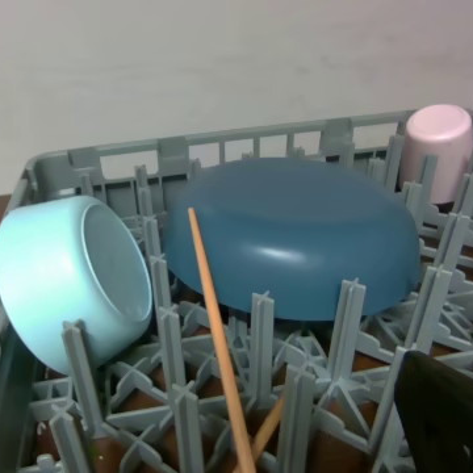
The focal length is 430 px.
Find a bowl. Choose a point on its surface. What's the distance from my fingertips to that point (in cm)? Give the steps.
Where the fingertips would meet: at (179, 390), depth: about 9.5 cm
Bowl: at (71, 275), depth: about 23.3 cm
Forward = object depth - fingertip depth = 23.3 - 9.5 = 13.8 cm
Right of the fingertips: about -5.9 cm
Down from the fingertips: about -1.2 cm
Total distance = sqrt(forward^2 + right^2 + down^2) = sqrt(13.8^2 + (-5.9)^2 + (-1.2)^2) = 15.1 cm
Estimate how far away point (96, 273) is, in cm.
24.3
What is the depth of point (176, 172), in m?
0.469
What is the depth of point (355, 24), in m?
0.563
